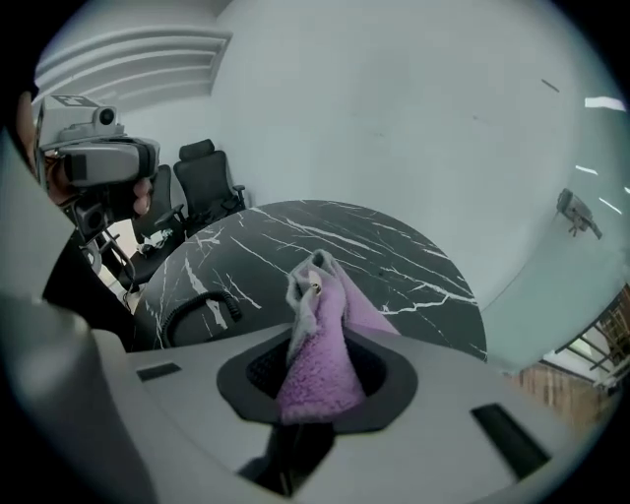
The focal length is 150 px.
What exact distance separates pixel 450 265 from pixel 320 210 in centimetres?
43.8

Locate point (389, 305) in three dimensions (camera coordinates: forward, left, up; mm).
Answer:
(234, -122, -97)

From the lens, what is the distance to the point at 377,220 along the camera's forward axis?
18.58 inches

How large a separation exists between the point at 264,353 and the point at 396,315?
228 mm

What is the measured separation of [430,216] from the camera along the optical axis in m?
0.53

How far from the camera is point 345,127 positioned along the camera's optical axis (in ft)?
1.81

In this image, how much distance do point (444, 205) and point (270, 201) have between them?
109.2cm

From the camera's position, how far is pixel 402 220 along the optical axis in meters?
0.61

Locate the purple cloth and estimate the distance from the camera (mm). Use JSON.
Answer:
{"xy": [320, 365], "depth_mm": 62}

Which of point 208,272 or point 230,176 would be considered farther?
point 230,176

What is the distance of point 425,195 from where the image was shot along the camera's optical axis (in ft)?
1.65

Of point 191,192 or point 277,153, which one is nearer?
point 277,153

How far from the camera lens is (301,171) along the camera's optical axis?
0.81m

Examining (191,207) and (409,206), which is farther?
(191,207)

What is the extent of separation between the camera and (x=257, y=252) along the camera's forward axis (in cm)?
34.6

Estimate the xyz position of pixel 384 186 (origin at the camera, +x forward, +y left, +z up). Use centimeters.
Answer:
(58.9, -28.6, 27.6)

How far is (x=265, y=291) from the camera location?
0.26 m

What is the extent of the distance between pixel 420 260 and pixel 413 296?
4.82 inches
